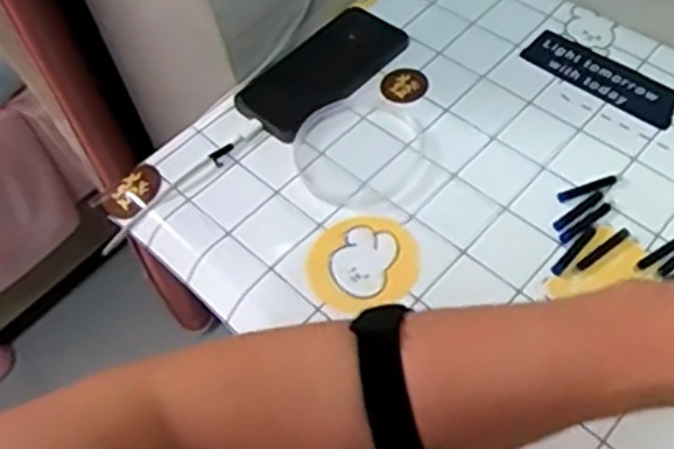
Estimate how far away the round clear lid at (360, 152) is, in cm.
62.1
